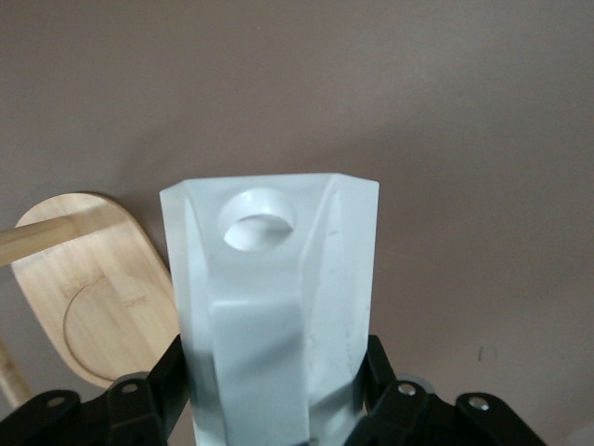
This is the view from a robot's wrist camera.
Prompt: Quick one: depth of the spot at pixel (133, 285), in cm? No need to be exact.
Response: about 37 centimetres

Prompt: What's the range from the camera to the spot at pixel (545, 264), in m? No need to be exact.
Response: about 0.44 metres

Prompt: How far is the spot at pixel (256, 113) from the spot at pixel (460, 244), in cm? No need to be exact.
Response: about 28 centimetres

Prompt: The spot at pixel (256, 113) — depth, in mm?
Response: about 372 millimetres

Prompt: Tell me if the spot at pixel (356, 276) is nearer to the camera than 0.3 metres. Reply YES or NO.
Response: YES

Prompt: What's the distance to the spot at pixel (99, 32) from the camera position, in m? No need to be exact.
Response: about 0.34 metres

